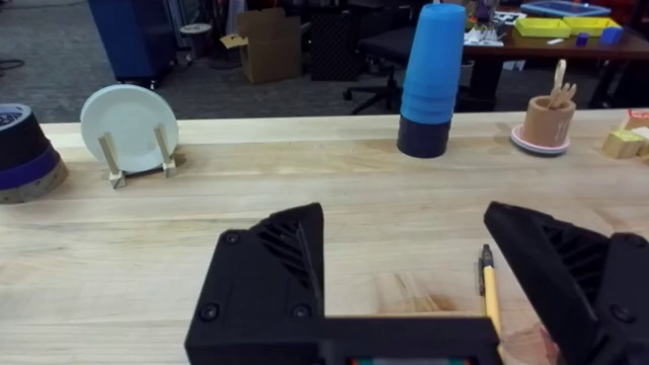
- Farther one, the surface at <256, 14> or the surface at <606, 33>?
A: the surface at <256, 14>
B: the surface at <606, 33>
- A
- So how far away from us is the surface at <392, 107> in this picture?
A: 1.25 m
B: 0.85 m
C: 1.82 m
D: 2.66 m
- D
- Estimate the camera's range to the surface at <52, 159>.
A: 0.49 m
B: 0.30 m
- A
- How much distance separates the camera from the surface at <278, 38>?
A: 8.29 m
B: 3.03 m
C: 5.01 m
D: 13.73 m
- B
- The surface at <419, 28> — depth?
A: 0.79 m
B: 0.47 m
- B
